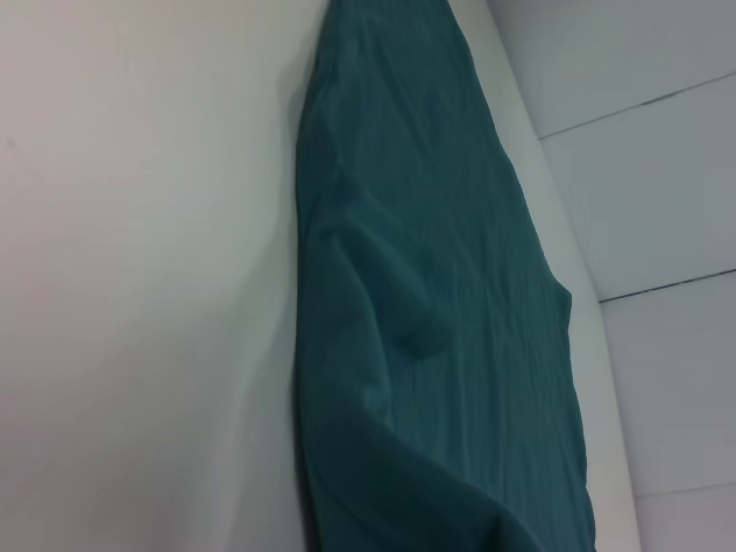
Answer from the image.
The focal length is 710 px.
> In this picture, how far from the camera is the spot at (x=164, y=531), in m? Digits only.
0.169
> Need to know the nearer one: the spot at (x=730, y=156) or the spot at (x=100, y=432).
spot at (x=100, y=432)
> From the camera's point of view, is the spot at (x=638, y=308) or the spot at (x=529, y=451) farther away?
spot at (x=638, y=308)
> For this image, determine the depth of the spot at (x=618, y=401). (Unit: m) Digits only.
1.151
> Compute the depth of the spot at (x=627, y=184) in camera coordinates. (Unit: m) Digits only.
1.106
